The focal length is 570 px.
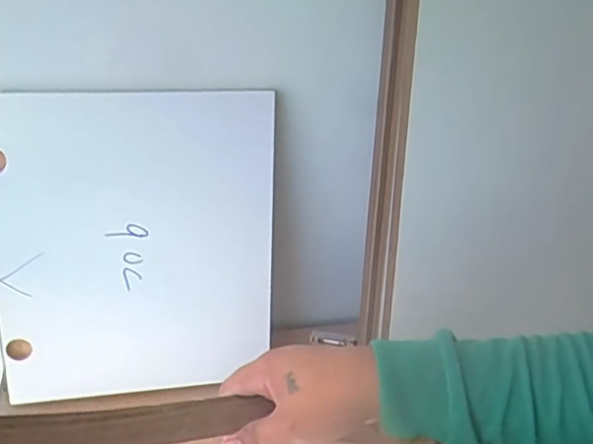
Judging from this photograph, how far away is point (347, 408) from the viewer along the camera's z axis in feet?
1.257

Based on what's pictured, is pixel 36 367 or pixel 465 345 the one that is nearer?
pixel 465 345

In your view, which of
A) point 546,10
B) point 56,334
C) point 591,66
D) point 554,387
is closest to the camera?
point 554,387

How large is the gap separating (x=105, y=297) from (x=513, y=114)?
59.9 cm

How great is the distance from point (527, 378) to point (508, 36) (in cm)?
32.4

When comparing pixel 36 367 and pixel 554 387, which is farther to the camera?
pixel 36 367

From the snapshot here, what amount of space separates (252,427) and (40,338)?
0.531 metres

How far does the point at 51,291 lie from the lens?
2.579 ft

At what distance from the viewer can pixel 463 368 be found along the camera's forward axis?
1.271 ft

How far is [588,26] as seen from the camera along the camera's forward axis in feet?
2.136

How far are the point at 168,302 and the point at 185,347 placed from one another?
0.258ft

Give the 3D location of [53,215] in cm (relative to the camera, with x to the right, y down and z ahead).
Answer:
(-33.3, -0.9, 75.7)

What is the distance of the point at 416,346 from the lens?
15.89 inches

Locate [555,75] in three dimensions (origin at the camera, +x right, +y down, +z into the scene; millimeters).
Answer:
(302, -171, 683)

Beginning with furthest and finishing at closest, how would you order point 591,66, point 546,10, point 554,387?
point 591,66, point 546,10, point 554,387

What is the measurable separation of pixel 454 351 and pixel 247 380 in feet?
0.493

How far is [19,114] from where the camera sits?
70.7cm

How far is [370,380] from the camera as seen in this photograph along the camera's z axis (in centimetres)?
38.7

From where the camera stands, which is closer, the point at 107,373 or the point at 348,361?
the point at 348,361

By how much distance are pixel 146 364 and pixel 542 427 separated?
621 millimetres

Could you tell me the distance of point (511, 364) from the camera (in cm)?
39.1

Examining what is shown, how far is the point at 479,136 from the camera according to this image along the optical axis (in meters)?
0.709

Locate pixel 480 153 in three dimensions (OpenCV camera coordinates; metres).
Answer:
(0.238, -0.089, 0.752)
